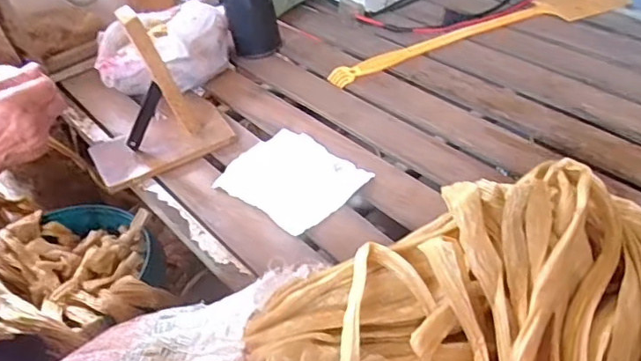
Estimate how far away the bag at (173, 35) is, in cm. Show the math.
Edges: (96, 68), (230, 33)
True size ≈ 21.5 cm
Size in the image = √((230 - 96)² + (68 - 33)²) = 138 px
Focal length ≈ 530 px
Distance from the camera = focal length × true size / size in the image = 530 × 21.5 / 138 = 82.6 cm
